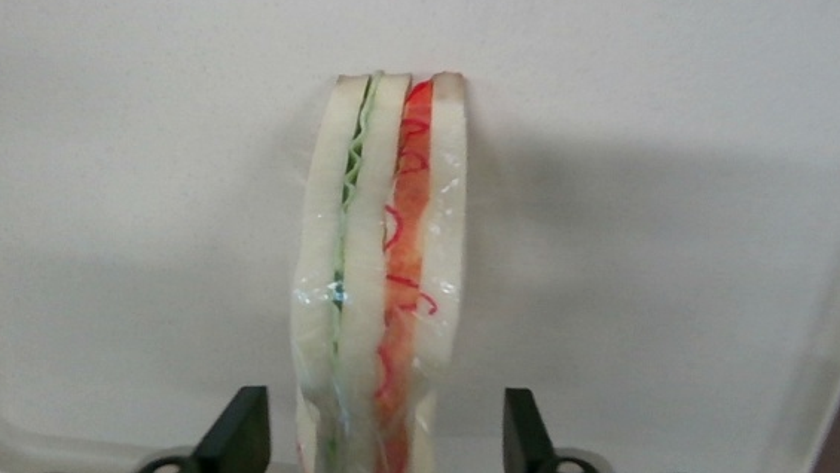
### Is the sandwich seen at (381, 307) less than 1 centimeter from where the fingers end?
No

